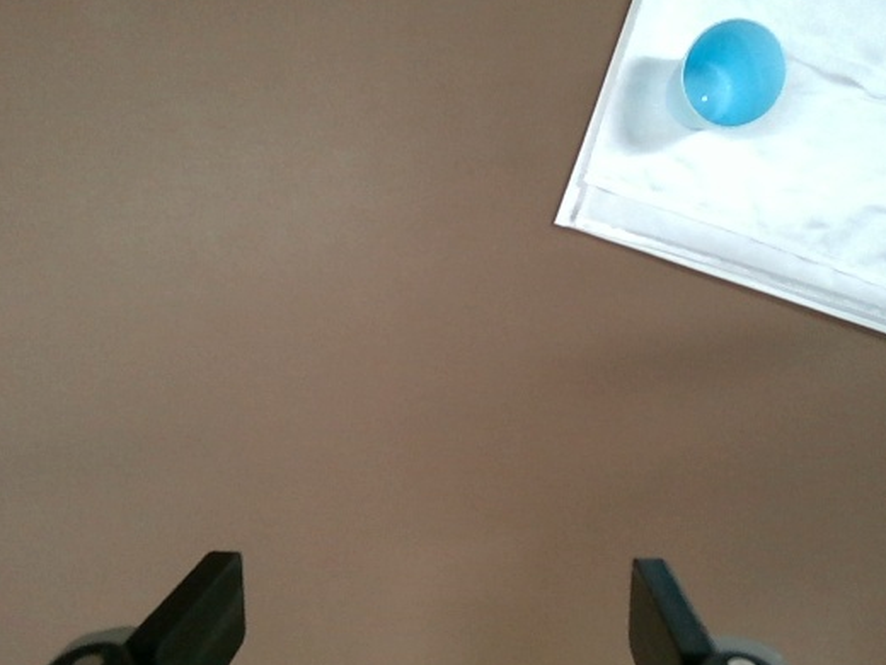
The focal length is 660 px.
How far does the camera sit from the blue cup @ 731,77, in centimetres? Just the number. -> 52.3
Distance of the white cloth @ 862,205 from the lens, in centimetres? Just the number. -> 57.1
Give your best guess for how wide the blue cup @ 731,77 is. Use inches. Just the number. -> 3.2
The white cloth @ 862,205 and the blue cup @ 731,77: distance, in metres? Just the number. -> 0.168
